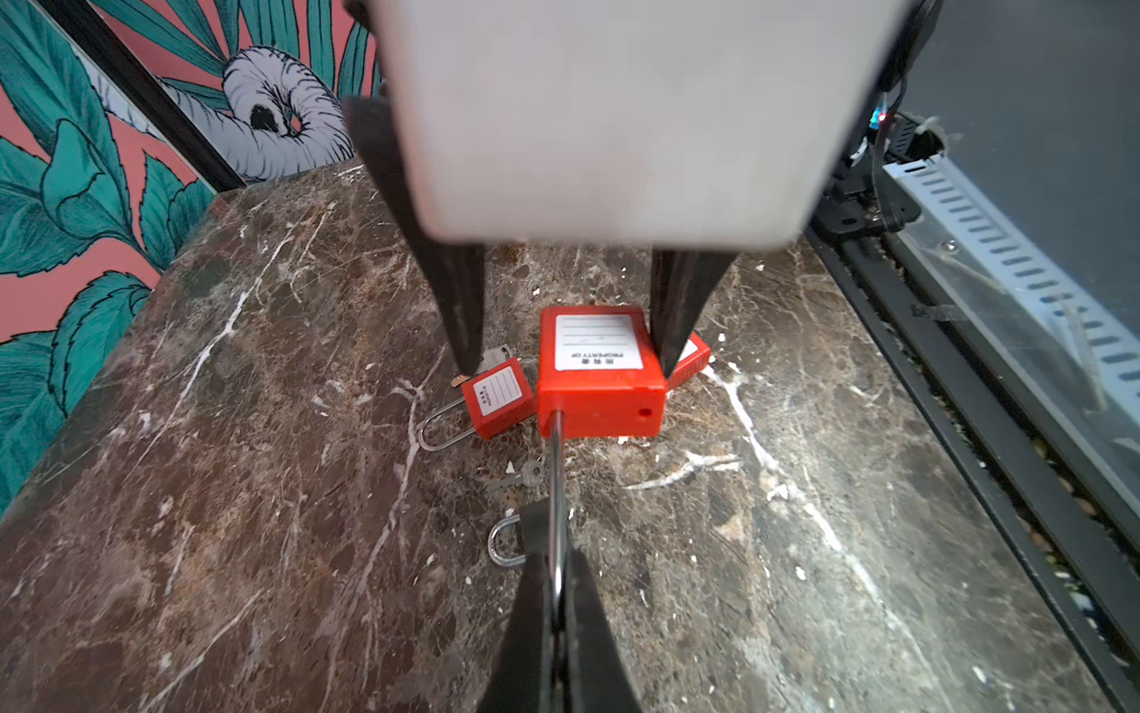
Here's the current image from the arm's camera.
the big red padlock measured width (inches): 1.5
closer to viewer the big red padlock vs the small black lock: big red padlock
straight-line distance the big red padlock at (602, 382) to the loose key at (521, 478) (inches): 6.6
